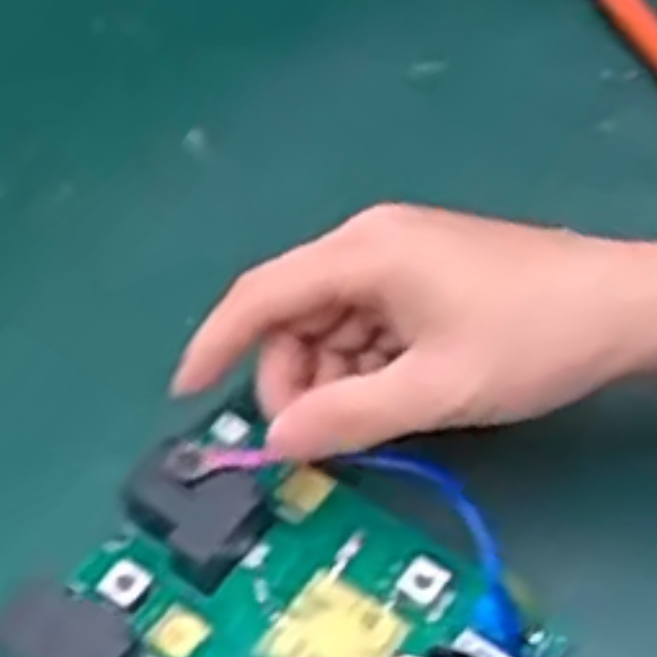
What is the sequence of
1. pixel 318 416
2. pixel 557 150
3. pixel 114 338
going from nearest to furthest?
1. pixel 318 416
2. pixel 114 338
3. pixel 557 150

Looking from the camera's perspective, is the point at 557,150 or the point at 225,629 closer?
the point at 225,629

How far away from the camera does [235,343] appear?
0.39 meters

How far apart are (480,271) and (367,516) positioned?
0.08 m

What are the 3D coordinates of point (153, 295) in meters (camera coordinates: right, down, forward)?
(-0.050, -0.010, 0.434)

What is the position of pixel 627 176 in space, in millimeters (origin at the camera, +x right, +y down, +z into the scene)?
(97, -49, 494)

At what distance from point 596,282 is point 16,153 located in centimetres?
20.0

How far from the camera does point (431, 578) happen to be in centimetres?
38.7

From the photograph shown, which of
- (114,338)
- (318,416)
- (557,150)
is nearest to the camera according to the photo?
(318,416)

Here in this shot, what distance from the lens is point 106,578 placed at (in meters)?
0.39

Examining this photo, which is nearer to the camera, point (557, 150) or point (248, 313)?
point (248, 313)

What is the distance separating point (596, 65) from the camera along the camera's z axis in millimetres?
498

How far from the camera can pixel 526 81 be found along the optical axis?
1.634ft

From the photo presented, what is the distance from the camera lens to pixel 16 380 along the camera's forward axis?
1.407 ft

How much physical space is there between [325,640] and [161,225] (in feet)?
0.45

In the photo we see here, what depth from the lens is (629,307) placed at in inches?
14.44

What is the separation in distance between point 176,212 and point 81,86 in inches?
2.76

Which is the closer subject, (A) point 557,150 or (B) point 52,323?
(B) point 52,323

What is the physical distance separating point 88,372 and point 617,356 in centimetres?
14.9

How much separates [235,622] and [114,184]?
0.482 feet

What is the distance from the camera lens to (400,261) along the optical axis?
14.39 inches

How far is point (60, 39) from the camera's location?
1.667ft

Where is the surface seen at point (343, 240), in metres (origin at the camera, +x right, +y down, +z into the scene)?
(0.004, -0.021, 0.371)
